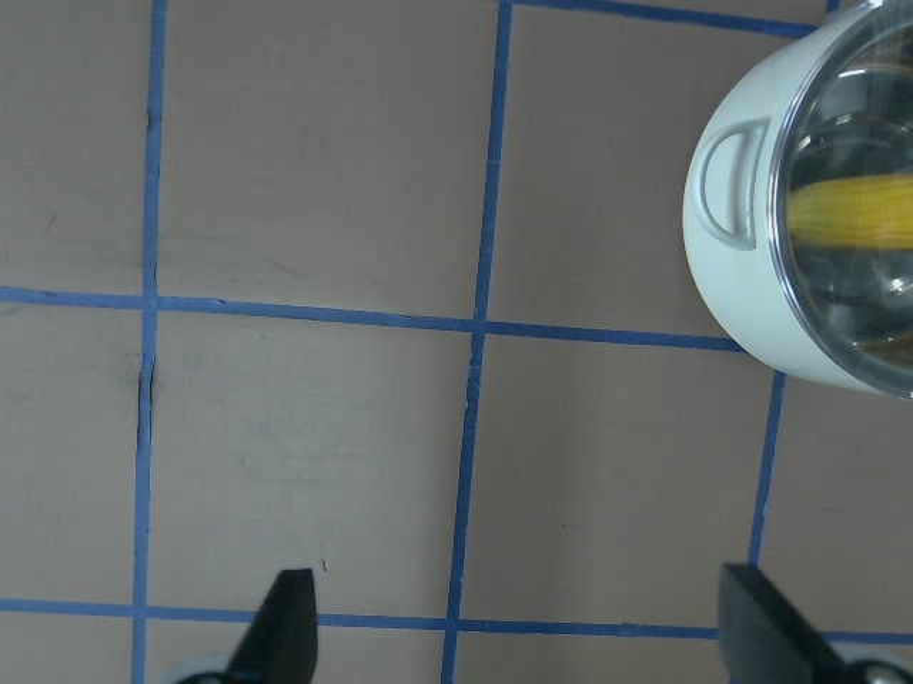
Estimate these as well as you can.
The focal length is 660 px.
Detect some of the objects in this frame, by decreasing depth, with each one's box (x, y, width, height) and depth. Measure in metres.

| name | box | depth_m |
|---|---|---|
| white metal pot | [683, 0, 230, 398] | 0.467 |
| yellow corn cob | [786, 174, 127, 75] | 0.418 |

